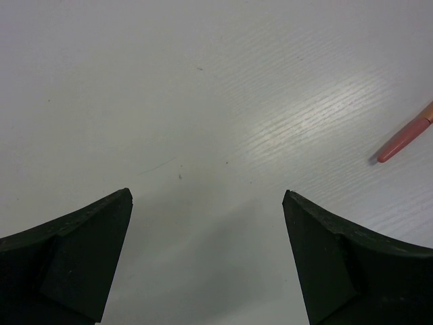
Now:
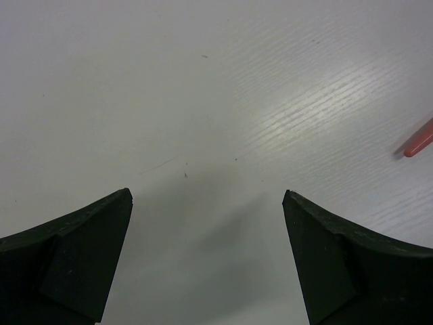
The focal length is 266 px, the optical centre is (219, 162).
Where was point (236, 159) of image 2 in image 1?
[227, 162]
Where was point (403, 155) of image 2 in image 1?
[377, 161]
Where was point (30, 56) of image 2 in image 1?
[37, 64]
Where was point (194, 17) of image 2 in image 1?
[191, 33]
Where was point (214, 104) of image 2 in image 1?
[208, 112]
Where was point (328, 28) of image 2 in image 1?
[310, 46]
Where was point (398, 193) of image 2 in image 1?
[373, 195]
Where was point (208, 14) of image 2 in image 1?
[203, 31]
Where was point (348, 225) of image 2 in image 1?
on the gripper
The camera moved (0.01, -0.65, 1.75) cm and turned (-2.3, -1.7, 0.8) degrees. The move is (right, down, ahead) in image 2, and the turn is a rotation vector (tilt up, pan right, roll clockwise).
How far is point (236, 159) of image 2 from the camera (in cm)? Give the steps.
In image 1: (227, 162)
Lens distortion: small
With the camera's turn undone = (227, 162) rotated by (2.3, 1.7, -0.8) degrees = (235, 151)
Disparity in y = 151 - 159 = -8 px, too small to triangulate
Estimated depth ≈ 20.4 cm
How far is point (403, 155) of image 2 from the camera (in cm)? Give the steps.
In image 1: (377, 161)
Lens distortion: small
With the camera's turn undone = (377, 161) rotated by (2.3, 1.7, -0.8) degrees = (388, 148)
Disparity in x = 388 - 403 = -15 px
Pixels from centre = 388 - 219 = 169 px
Depth = (focal length × move right - pixels from centre × move ahead) / disparity = (266 × 0.01 - 169 × 1.75) / (-15) = (2.66 - 295.75) / (-15) = -293.09 / (-15) = 19.5 cm
